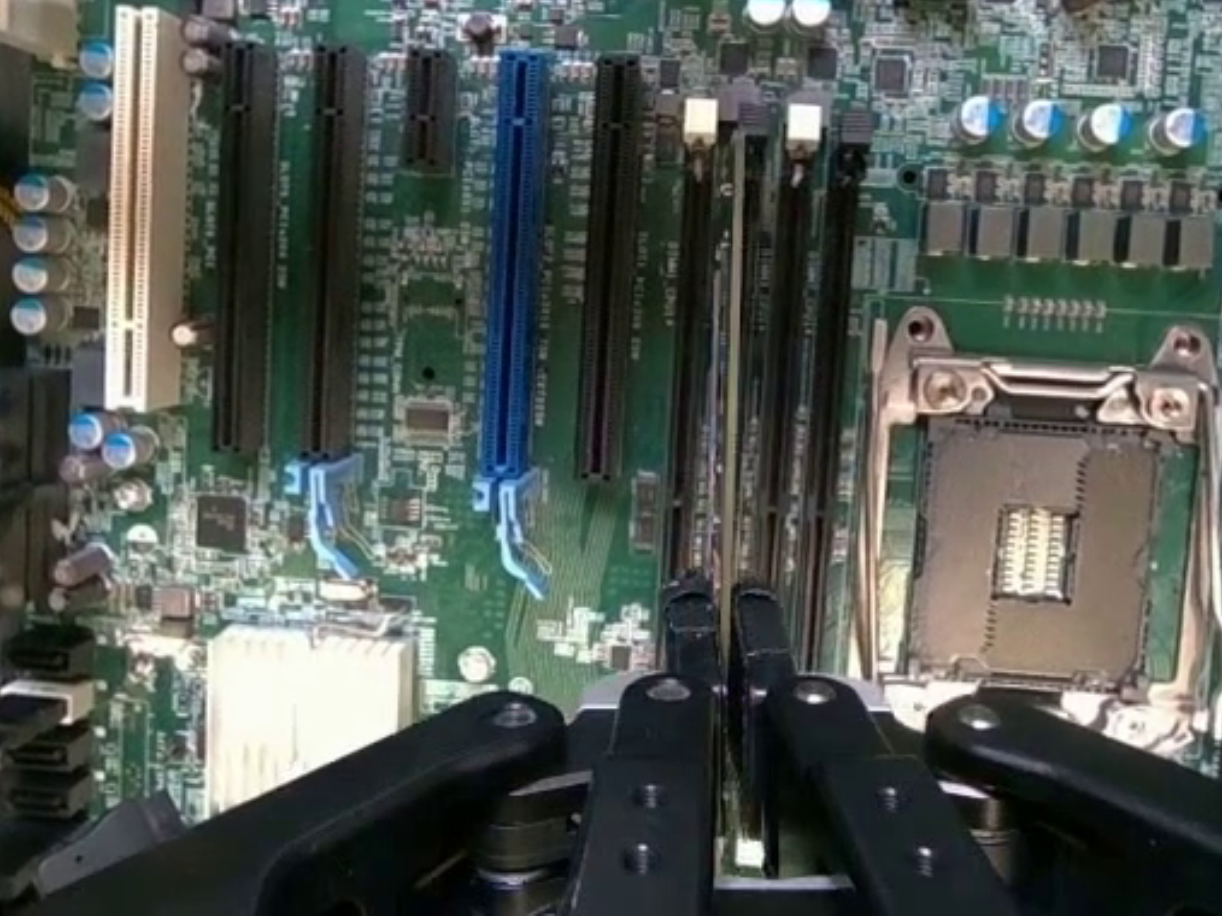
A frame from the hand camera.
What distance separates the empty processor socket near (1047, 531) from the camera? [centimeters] 20.5
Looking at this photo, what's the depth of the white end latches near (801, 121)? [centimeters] 18.6
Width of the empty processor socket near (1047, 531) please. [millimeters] 48
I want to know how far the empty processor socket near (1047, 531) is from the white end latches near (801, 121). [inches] 4.1
